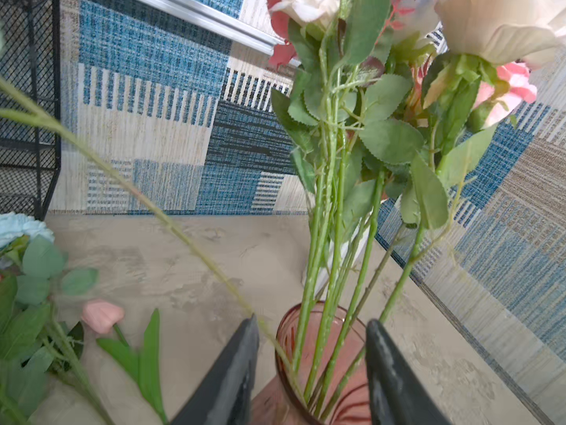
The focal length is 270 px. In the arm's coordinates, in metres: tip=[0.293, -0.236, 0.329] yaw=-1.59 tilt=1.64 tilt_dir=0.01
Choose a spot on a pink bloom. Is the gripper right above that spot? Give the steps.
Pink bloom: pixel (102, 315)
Where the gripper would land: below the picture
Error right in the picture ≈ -0.178 m
Error up in the picture ≈ 0.183 m
Picture right, in the arm's axes = (cos(yaw), sin(yaw)) = (cos(-1.59), sin(-1.59)) = (-0.019, -1.000)
Picture up, in the arm's axes = (-sin(yaw), cos(yaw)) = (1.000, -0.019)
Move = error right × picture right + error up × picture up = -0.178 × (-0.019, -1.000) + 0.183 × (1.000, -0.019) = (0.186, 0.175) m
Goal = tip + move = (0.293, -0.236) + (0.186, 0.175) = (0.479, -0.061) m
Length of the move = √(0.186² + 0.175²) = 0.255 m
Lined up (within 0.02 m)? 0.255 ≥ 0.02, so no
